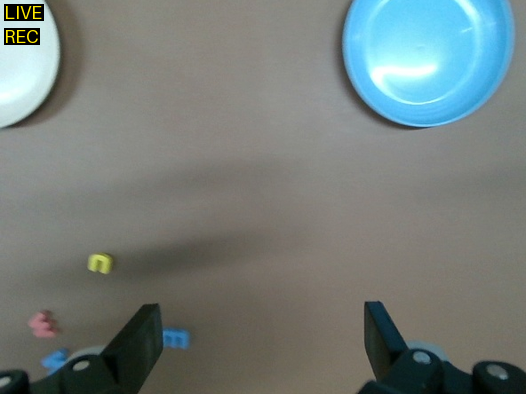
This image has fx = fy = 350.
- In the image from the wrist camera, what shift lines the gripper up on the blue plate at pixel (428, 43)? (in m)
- right 0.187m, then up 0.200m
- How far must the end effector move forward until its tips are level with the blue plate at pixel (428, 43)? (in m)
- 0.279m
